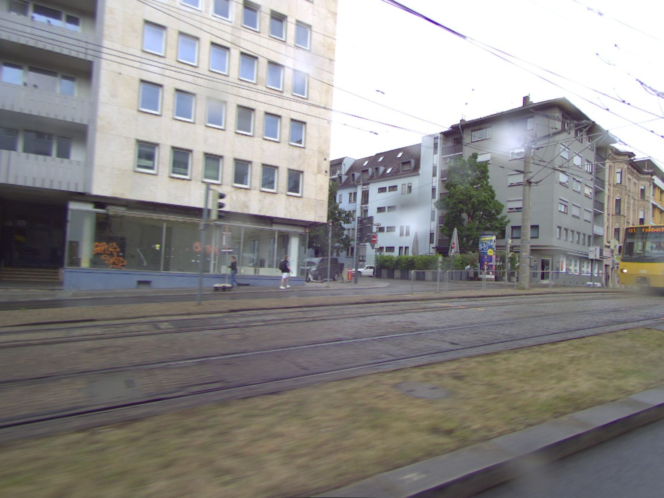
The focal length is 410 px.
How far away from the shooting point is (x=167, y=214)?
67.0 ft

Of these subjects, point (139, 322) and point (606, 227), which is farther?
point (606, 227)

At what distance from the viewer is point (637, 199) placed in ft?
199

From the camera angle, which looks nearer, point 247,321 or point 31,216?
point 247,321

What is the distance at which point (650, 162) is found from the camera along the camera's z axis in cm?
6802

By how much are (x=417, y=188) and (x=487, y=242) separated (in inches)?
713

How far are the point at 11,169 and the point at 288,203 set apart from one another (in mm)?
12424

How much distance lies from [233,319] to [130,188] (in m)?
13.1

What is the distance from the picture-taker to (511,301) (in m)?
13.2

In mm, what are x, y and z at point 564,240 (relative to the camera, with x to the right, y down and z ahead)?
(24153, -885, 42470)

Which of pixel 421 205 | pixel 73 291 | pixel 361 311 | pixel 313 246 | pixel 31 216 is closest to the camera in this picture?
pixel 361 311

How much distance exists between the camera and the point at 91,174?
18.2 m

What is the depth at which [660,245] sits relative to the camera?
21329 mm

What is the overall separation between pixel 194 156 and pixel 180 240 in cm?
768

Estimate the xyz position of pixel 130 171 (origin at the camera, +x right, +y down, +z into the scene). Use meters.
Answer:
(-9.32, -3.46, 19.00)

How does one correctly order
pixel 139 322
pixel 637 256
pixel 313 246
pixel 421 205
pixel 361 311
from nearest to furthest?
pixel 139 322 → pixel 361 311 → pixel 637 256 → pixel 421 205 → pixel 313 246

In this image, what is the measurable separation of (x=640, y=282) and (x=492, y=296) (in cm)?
1174

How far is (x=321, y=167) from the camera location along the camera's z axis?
2423 cm

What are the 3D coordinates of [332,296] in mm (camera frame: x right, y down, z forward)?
(2, 1479, 13278)

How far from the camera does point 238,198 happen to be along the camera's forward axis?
21638mm

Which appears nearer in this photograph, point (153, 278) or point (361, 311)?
point (361, 311)

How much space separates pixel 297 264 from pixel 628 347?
66.4 ft

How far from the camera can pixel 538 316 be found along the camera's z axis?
10.0 meters
